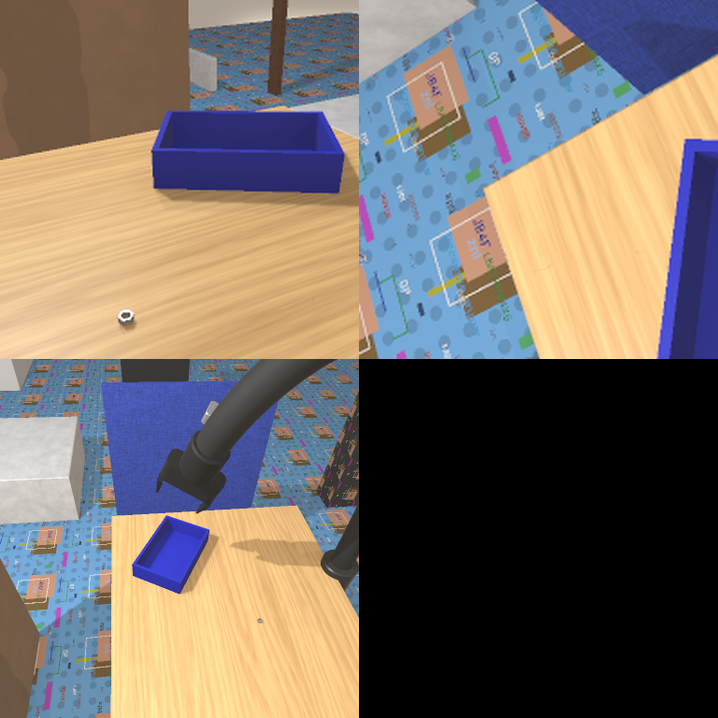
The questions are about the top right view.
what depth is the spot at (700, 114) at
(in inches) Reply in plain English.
The estimated depth of the spot at (700, 114) from the camera is 16.2 inches.
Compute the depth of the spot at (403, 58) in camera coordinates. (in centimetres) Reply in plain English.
The estimated depth of the spot at (403, 58) from the camera is 145.7 centimetres.
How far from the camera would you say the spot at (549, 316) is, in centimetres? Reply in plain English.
The estimated depth of the spot at (549, 316) from the camera is 43.6 centimetres.
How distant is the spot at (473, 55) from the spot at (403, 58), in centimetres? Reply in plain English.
Taking depth into account, the spot at (403, 58) and the spot at (473, 55) are 16.9 centimetres apart.
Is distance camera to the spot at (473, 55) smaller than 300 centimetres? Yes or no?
yes
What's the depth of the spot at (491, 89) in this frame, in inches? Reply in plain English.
The spot at (491, 89) sits 52.3 inches from the camera.
